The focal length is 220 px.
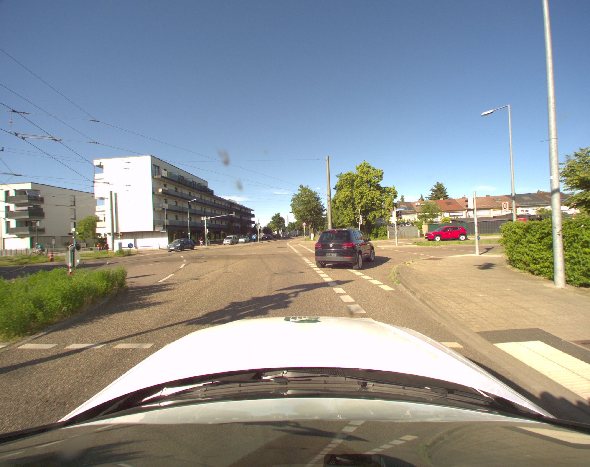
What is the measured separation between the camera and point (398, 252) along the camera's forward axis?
14703 millimetres

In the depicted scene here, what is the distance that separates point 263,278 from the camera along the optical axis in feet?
24.1

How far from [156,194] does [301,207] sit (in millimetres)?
28077

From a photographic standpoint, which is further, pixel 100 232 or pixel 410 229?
pixel 100 232

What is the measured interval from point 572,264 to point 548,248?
0.52 meters

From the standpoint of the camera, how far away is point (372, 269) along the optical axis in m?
8.77

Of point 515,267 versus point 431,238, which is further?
point 431,238

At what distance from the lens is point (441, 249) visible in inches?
608

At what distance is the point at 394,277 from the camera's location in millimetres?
6982

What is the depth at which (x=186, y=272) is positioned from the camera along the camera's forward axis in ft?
29.6

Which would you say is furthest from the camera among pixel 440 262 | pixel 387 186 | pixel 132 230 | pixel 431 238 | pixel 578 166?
pixel 132 230

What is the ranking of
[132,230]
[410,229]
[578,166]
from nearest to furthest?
[578,166] → [410,229] → [132,230]

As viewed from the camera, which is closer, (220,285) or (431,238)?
(220,285)

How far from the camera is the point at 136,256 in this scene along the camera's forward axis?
21311 millimetres

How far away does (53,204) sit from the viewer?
45.1 m

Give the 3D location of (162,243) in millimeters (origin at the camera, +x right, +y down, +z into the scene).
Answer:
(-25112, 2032, 40559)

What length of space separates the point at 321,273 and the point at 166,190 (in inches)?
1649

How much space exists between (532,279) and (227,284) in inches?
315

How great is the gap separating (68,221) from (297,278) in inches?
2527

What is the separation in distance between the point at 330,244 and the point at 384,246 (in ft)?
41.9

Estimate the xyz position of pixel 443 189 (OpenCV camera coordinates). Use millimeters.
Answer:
(45314, -13215, 69376)

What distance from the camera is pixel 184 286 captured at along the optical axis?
666 cm

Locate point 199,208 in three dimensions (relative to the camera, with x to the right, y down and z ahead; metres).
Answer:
(-24.68, -5.65, 54.72)
